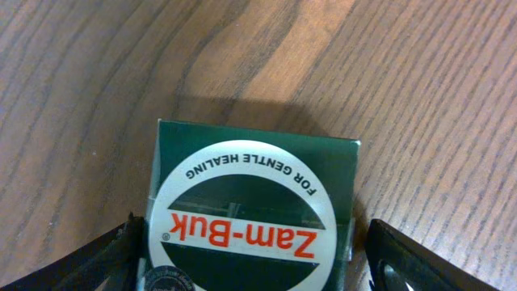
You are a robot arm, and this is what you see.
- Gripper needs to face the dark green Zam-Buk box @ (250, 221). What's the shift across and up/down (m)? Return JSON. Use signs: + is right and down.
- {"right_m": -0.001, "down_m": -0.019}
- Say the depth of the dark green Zam-Buk box. Report lengths in m. Return JSON.
- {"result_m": 0.077}
